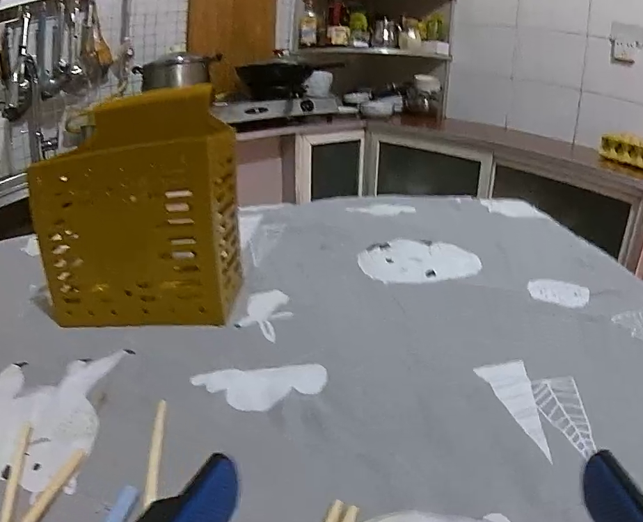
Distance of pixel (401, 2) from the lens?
177.7 centimetres
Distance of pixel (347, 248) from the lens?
40.5 centimetres
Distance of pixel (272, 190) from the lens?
150.7 centimetres
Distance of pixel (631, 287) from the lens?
33.3 centimetres
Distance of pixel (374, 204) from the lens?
52.1 centimetres
